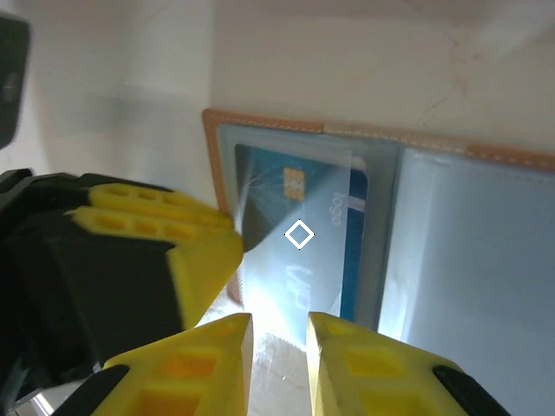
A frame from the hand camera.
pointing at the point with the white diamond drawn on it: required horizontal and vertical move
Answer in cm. 0.7 cm right, 0.7 cm up
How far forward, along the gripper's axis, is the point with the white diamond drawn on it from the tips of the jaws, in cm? 3.9 cm
